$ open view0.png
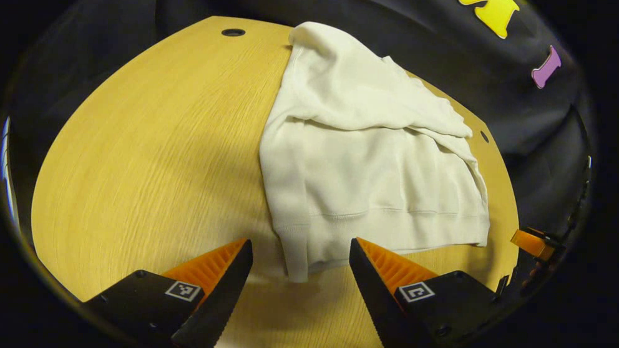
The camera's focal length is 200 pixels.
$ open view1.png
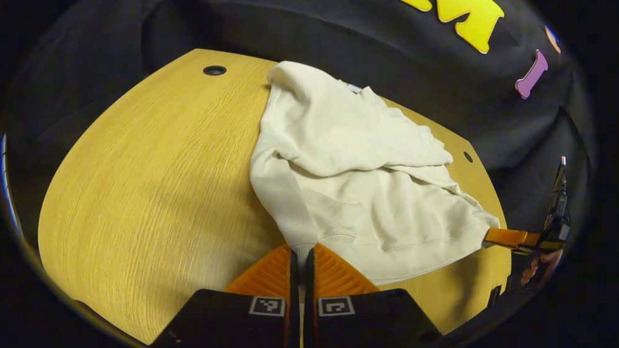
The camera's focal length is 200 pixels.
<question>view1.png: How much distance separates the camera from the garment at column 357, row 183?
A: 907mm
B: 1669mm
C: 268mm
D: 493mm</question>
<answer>C</answer>
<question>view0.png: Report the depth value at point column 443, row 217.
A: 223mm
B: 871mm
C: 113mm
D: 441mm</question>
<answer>A</answer>
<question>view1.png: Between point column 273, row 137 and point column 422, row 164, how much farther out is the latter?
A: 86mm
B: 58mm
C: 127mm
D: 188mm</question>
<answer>A</answer>
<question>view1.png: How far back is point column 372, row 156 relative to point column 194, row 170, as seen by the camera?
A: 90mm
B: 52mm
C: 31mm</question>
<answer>A</answer>
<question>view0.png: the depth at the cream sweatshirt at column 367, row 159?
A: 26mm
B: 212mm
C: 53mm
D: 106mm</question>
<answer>B</answer>
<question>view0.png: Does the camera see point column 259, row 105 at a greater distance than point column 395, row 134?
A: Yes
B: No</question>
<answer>B</answer>
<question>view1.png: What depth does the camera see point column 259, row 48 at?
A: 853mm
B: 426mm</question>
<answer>B</answer>
